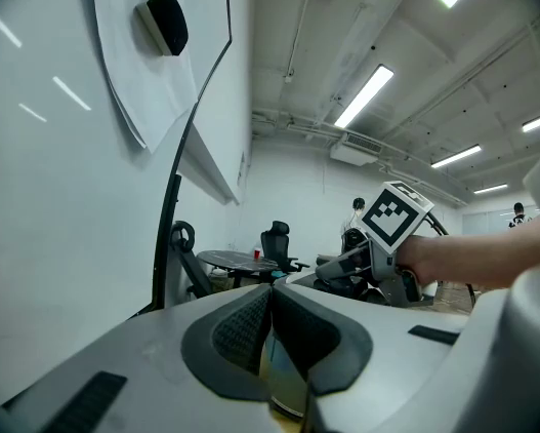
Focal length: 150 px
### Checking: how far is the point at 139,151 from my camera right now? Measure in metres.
about 0.198 m

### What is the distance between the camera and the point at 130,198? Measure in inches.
about 7.9 in

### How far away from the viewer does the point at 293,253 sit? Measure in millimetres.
about 3073 mm

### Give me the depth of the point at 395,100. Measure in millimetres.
about 1812 mm

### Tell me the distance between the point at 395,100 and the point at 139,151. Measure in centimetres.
about 340.5 cm

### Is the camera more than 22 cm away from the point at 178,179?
yes

